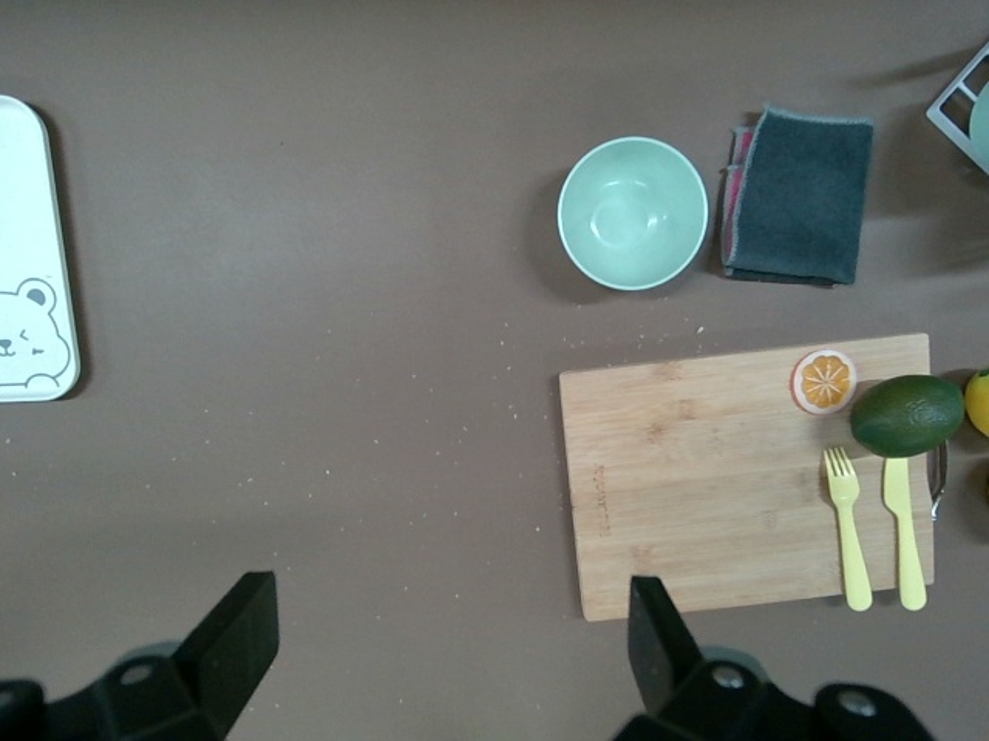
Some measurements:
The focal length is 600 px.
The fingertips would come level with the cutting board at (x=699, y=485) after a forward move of 36.8 cm.
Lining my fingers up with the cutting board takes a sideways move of 19.6 cm to the right.
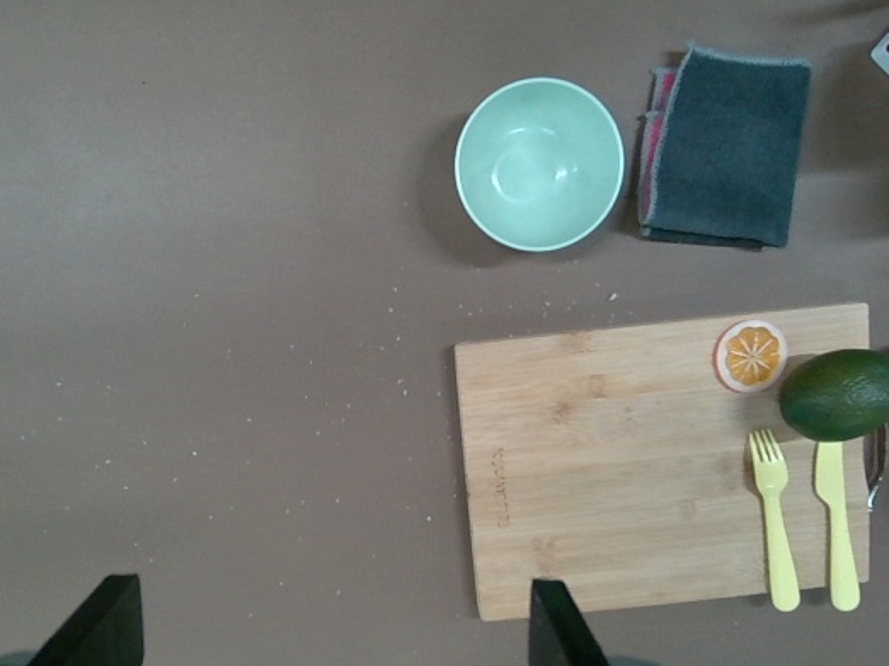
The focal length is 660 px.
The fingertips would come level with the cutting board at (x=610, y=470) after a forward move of 36.3 cm.
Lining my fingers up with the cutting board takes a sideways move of 19.7 cm to the right.
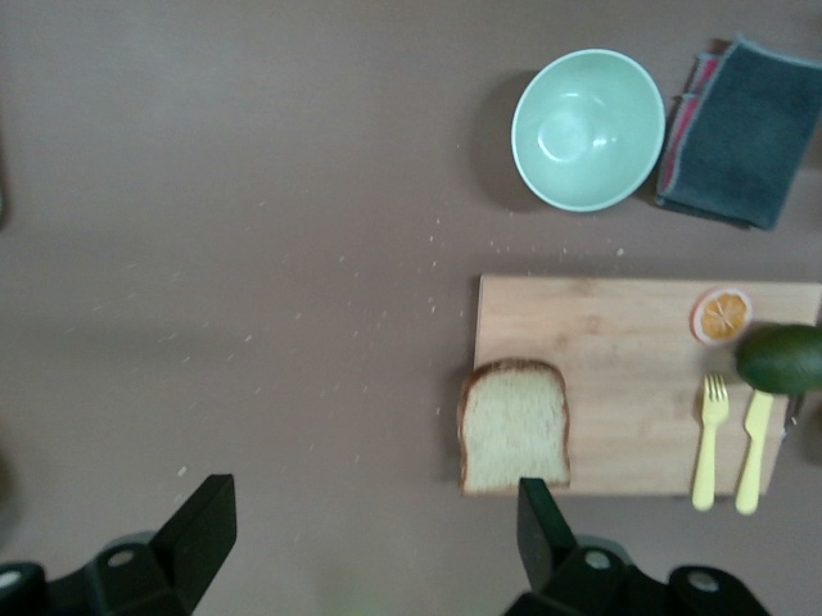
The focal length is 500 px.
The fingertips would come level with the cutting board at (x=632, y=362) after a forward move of 32.0 cm.
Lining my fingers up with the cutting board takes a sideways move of 22.9 cm to the right.
